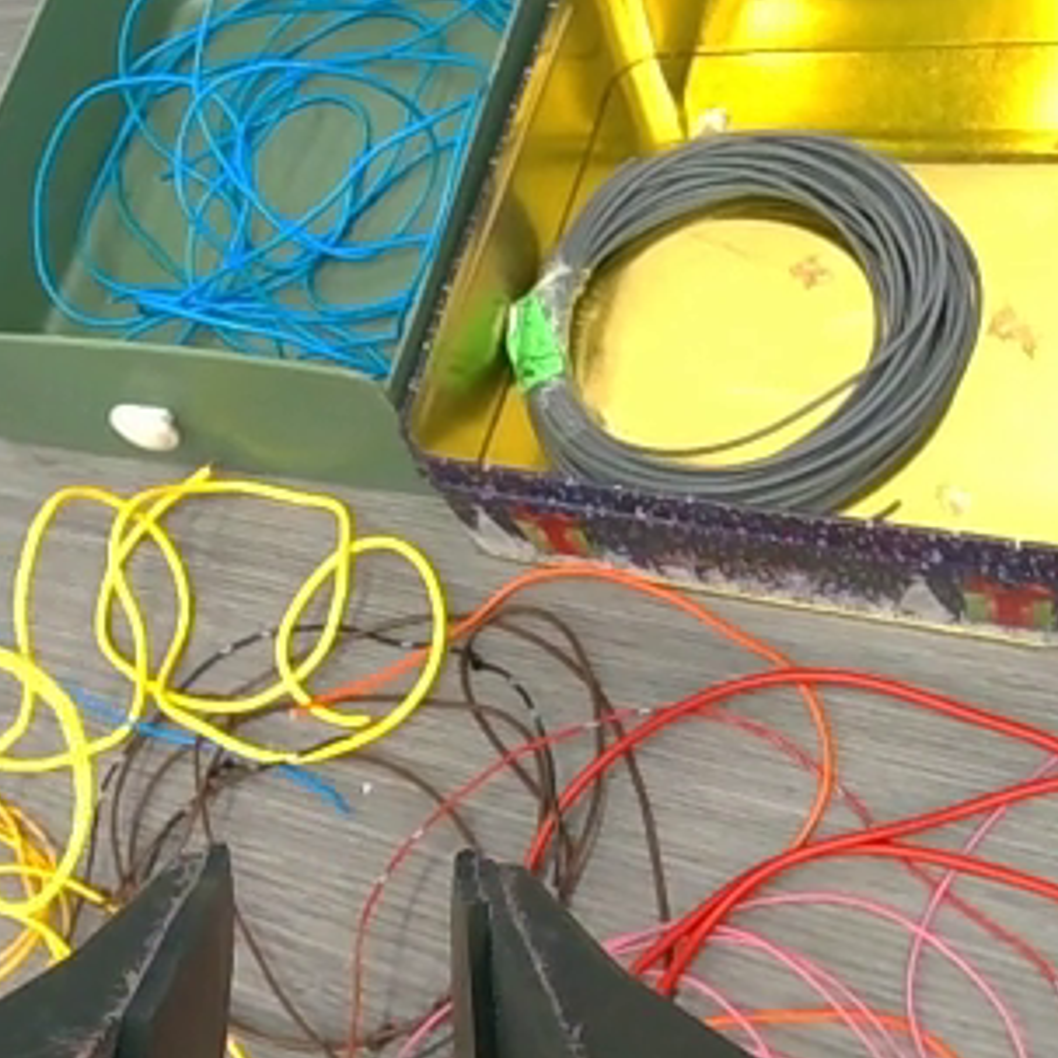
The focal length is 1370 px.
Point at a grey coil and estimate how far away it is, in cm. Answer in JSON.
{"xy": [832, 186], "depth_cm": 36.4}
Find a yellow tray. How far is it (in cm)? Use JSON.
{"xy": [1028, 47], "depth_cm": 35.6}
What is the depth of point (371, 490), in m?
0.41
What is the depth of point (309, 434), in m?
0.39
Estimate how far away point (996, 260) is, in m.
0.35
